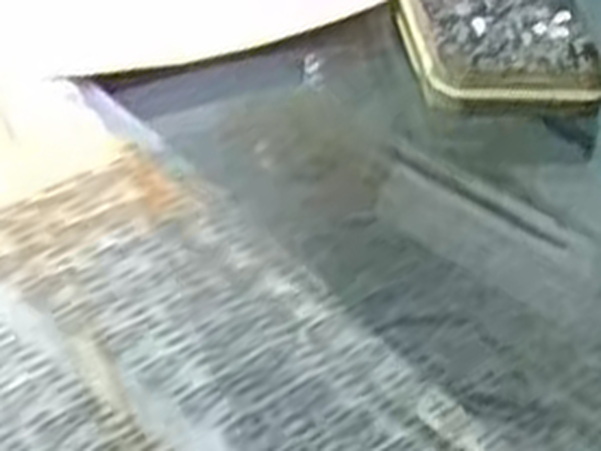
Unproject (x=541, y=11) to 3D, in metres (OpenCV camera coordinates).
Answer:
(0.089, -0.079, 0.602)

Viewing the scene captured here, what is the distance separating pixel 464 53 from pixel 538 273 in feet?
0.406

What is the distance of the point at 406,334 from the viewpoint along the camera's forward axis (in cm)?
43.4

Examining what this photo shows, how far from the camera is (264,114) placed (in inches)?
21.47

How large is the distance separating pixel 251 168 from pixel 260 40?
0.295 feet

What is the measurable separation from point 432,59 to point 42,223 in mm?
162

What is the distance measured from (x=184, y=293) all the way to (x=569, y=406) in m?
0.106

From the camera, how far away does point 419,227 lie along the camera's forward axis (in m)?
0.480

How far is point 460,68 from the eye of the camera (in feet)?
1.812

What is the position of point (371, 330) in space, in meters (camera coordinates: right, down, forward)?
(0.019, 0.028, 0.433)

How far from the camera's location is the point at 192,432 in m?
0.390

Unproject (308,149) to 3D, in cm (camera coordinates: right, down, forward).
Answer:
(0.3, -2.4, 52.3)

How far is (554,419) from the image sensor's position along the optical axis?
16.12 inches

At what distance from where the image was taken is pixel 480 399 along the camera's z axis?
41.5 centimetres

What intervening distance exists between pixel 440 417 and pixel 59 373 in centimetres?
9.4

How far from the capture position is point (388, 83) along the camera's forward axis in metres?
0.572

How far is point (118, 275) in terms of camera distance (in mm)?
442

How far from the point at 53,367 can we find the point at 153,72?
0.173 meters
